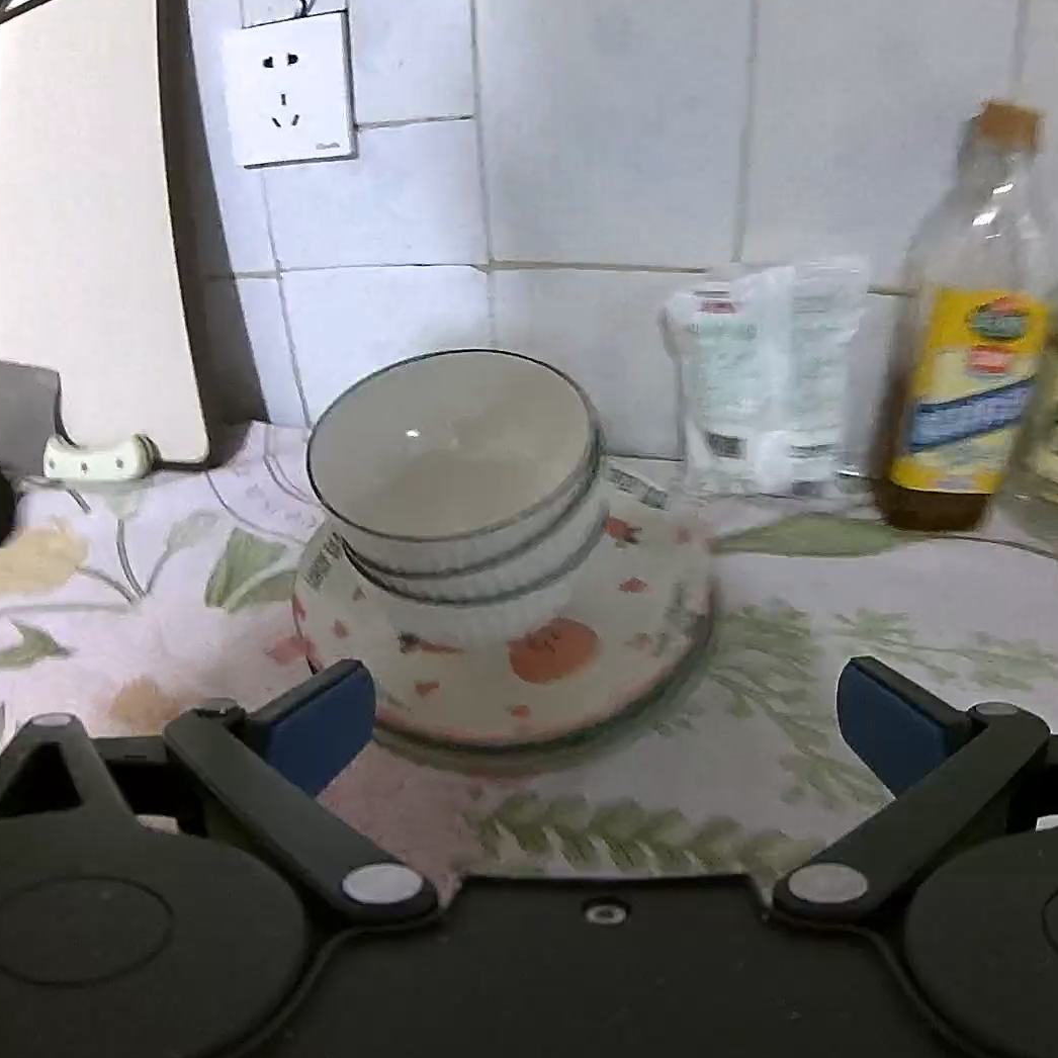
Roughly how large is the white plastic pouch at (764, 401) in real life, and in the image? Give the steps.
Actual size: about 12.7 cm
Edges: (764, 268), (764, 495)
Apparent size = 495 - 268 = 227 px
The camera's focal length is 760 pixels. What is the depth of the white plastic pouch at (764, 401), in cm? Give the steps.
Distance = focal length * actual size / apparent size = 760 * 12.7 / 227 = 42.5 cm
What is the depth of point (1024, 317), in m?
0.349
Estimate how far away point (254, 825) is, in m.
0.062
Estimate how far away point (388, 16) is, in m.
0.352
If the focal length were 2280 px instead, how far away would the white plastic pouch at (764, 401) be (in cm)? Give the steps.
Distance = focal length * actual size / apparent size = 2280 * 12.7 / 227 = 127.6 cm
